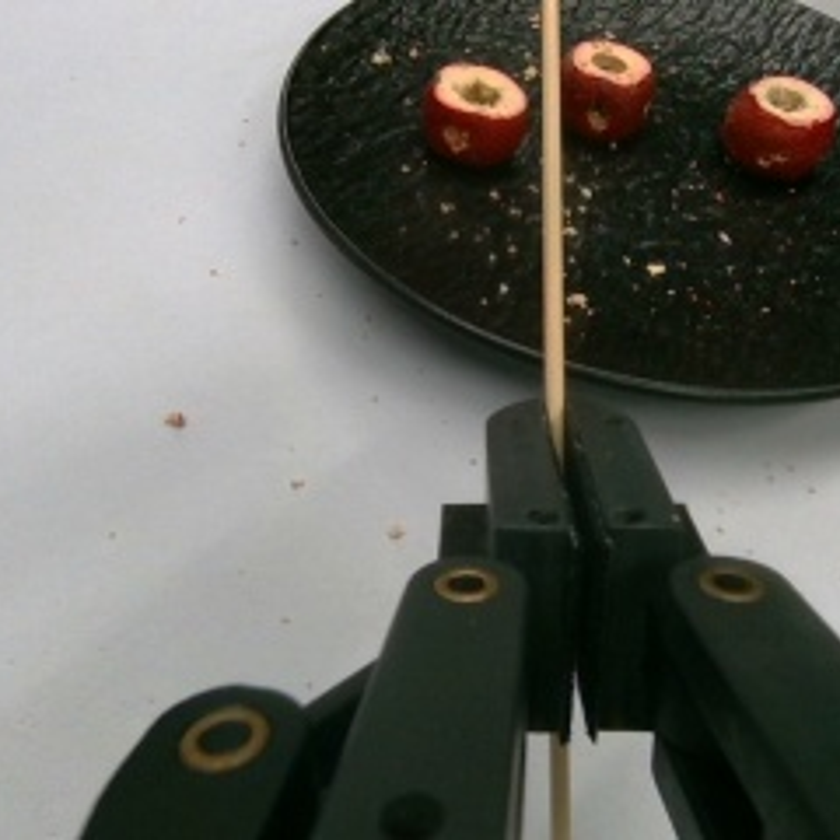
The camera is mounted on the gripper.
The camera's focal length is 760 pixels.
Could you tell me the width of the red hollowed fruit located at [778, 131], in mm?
31 mm.
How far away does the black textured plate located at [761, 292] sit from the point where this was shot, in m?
0.195 m.
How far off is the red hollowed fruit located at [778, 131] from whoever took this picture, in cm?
21.5 cm.
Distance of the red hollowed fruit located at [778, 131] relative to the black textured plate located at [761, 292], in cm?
5.5 cm.
